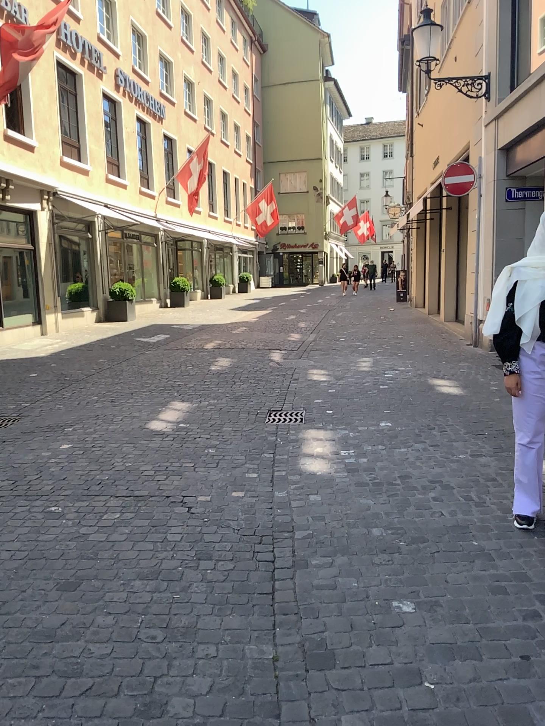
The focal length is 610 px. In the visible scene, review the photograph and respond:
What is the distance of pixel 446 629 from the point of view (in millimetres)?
2332

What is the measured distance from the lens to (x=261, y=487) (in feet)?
13.0

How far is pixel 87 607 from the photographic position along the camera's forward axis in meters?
2.53

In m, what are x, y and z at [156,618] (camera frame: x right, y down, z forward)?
(-0.48, 1.04, 2.45)

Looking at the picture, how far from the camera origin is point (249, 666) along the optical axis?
216 centimetres

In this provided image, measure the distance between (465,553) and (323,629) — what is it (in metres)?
0.93

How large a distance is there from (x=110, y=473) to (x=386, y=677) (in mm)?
2647

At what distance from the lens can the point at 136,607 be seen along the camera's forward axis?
2.53m

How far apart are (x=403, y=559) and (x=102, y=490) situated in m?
1.98

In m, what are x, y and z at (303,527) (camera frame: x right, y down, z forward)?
(0.17, 0.92, 3.33)

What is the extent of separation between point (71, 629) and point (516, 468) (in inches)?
84.9

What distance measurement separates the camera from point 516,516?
2.99 m

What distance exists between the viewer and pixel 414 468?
166 inches

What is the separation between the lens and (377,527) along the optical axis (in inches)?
129

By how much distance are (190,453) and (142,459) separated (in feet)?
1.24

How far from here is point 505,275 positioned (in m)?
3.06

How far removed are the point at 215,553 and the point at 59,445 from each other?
2.38 meters

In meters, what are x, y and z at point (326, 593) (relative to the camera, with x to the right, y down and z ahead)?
(0.23, 1.01, 2.64)
